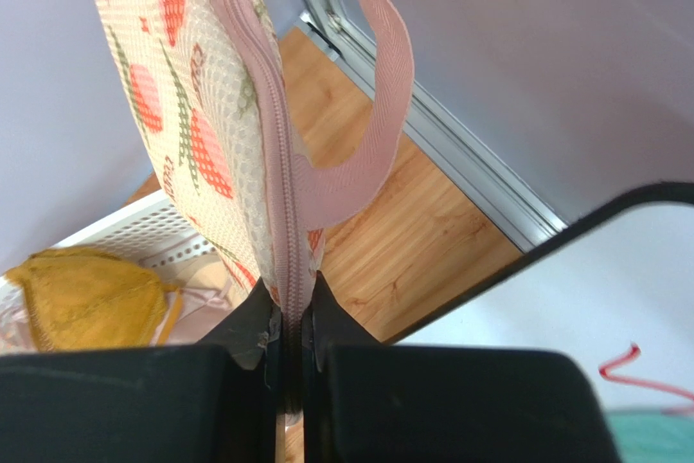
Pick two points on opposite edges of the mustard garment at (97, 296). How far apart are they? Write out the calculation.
Real size ≈ 14.0 cm
Opposite edges: (25, 301), (162, 293)
Size in pixels = √((162 - 25)² + (301 - 293)²) = 137 px
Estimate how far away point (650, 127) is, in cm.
22.9
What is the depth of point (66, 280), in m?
0.382
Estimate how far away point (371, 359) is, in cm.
3.3
